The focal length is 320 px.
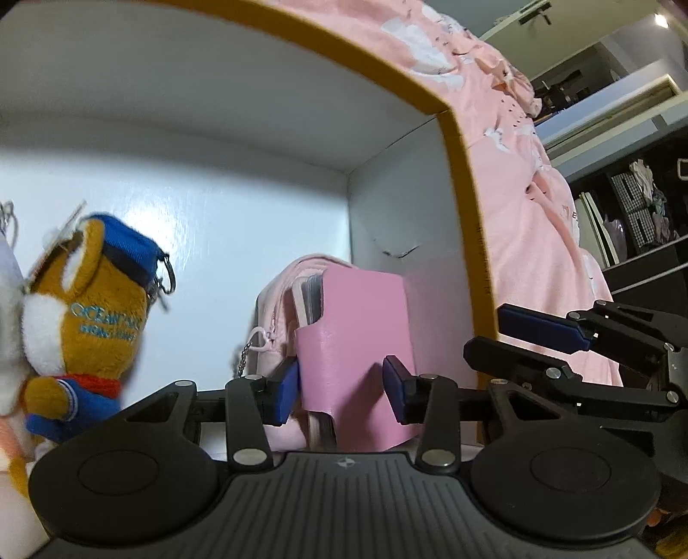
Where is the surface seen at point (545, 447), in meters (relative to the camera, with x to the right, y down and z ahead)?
(0.042, 0.034, 0.052)

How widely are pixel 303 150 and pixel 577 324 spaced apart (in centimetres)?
20.8

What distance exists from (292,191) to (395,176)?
0.073 metres

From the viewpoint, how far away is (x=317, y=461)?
0.060 meters

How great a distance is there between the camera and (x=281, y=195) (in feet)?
0.693

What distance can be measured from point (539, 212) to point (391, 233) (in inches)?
8.02

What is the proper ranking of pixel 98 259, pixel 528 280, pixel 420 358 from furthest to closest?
pixel 528 280, pixel 420 358, pixel 98 259

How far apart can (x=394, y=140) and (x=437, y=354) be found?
0.484 feet

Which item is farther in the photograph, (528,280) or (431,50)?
(431,50)

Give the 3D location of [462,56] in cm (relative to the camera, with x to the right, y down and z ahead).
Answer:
(29.9, -59.4, 62.6)

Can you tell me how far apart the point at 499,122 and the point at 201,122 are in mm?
656

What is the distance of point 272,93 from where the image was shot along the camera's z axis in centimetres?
15.4

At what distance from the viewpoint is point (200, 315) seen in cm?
16.6

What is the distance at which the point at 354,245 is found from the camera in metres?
0.243

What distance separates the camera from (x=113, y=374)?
0.093 m

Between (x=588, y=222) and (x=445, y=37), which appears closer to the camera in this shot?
(x=445, y=37)

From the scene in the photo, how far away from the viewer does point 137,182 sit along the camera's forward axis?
151 mm

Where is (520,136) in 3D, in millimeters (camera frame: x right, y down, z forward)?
(437, -381, 658)

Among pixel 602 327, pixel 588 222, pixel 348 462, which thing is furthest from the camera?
pixel 588 222

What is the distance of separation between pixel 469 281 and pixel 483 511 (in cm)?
14.1

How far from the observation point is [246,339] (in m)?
0.180

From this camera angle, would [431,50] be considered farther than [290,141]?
Yes

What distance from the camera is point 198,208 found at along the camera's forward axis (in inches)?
6.85
